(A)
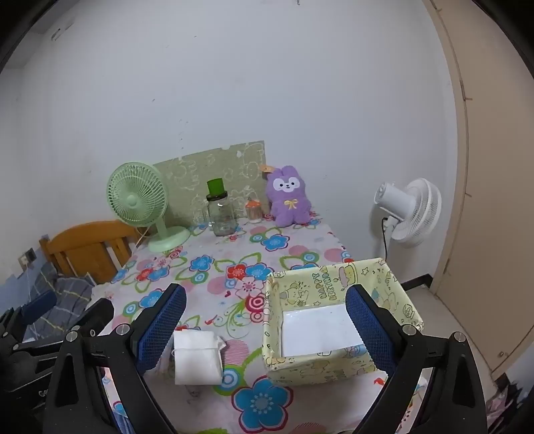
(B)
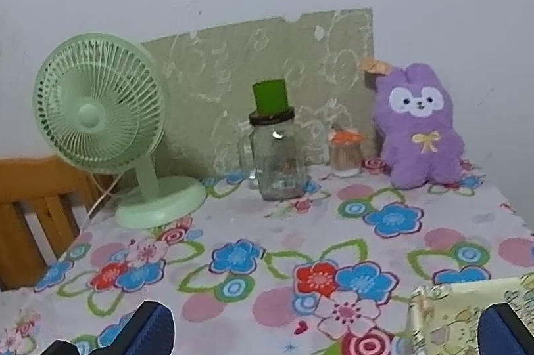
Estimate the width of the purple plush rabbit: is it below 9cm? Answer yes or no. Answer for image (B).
no
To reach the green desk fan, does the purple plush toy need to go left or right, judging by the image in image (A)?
left
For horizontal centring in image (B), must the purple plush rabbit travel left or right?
left
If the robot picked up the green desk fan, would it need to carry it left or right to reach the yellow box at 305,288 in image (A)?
right
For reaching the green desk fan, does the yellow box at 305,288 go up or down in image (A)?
up
